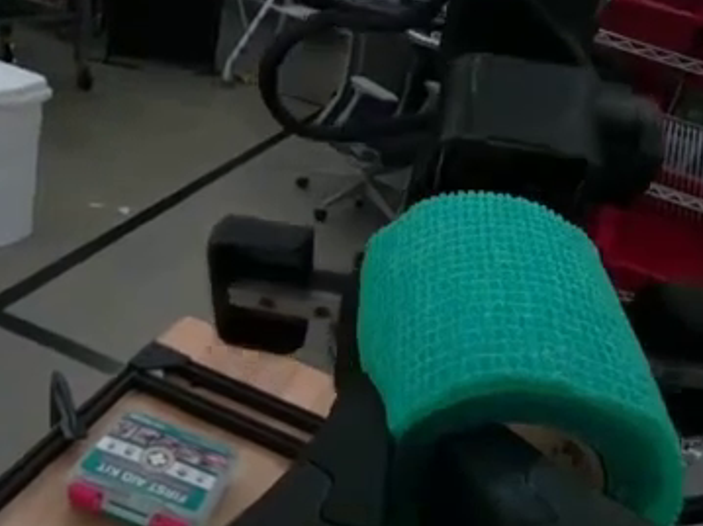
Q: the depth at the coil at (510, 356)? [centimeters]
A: 8.9 cm or so.
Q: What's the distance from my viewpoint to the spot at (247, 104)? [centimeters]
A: That's 458.3 cm.
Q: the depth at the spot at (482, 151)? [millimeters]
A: Estimated at 200 mm.
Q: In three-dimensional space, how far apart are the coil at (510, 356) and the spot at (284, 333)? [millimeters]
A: About 160 mm, straight-line.
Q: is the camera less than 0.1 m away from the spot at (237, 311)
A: Nope
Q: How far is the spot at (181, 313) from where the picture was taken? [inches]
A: That's 89.5 in.
